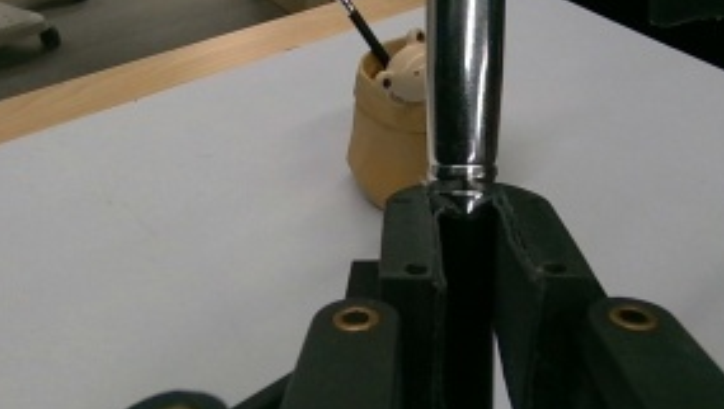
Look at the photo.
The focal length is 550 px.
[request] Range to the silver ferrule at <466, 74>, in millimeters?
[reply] That's 81 mm.
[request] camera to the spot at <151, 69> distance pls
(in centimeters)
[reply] The camera is 47.8 cm from the spot at <151, 69>.
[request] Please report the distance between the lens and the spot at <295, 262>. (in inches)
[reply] Estimated at 11.6 in.
